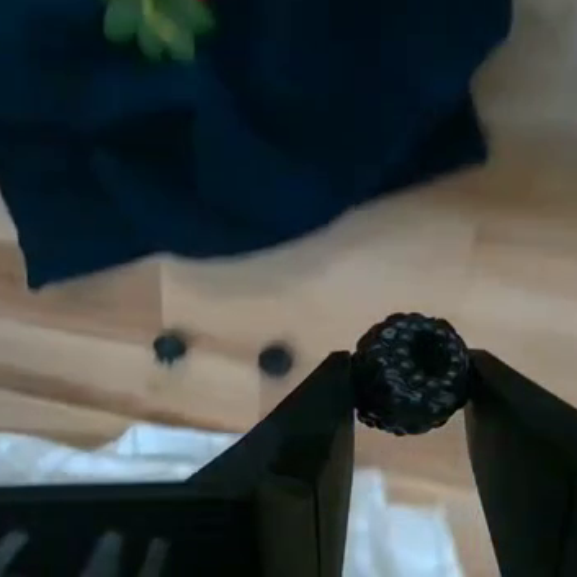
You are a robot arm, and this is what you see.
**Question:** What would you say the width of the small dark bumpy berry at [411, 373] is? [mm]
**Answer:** That'd be about 21 mm.

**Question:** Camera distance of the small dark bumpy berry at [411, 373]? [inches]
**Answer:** The small dark bumpy berry at [411, 373] sits about 3.7 in away.

